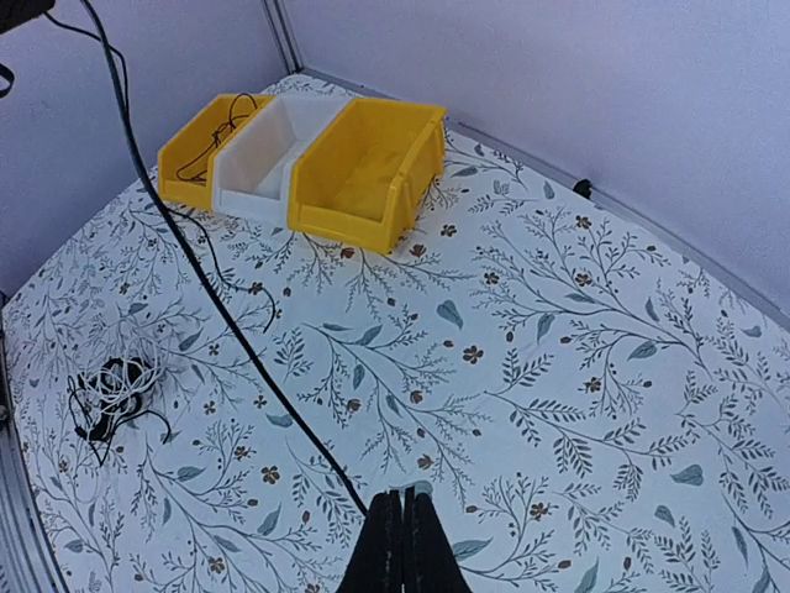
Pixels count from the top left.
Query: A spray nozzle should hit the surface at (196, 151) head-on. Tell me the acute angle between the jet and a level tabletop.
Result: Approx. 6 degrees.
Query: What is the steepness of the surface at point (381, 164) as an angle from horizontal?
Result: Approx. 2 degrees.
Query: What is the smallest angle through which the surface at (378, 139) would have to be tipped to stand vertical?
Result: Approx. 3 degrees.
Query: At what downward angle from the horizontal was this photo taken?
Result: Approx. 56 degrees.
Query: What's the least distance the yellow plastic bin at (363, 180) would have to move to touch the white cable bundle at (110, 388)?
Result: Approx. 7.5in.
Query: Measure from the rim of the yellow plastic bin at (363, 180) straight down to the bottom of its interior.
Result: Approx. 2.9in.
